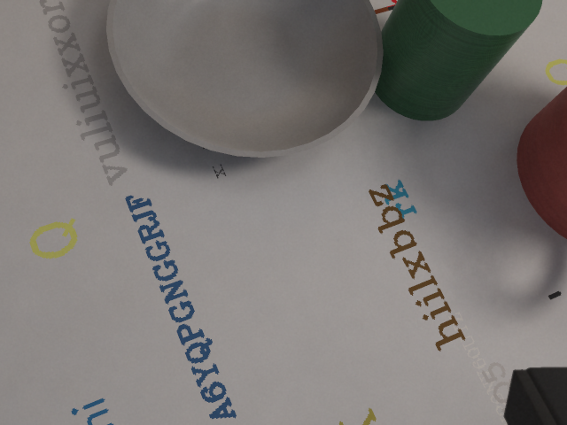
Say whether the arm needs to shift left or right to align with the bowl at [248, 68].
right

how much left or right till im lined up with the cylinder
right 10.3 cm

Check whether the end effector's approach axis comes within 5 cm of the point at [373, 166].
no

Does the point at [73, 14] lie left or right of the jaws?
left

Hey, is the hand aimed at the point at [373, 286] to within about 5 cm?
no

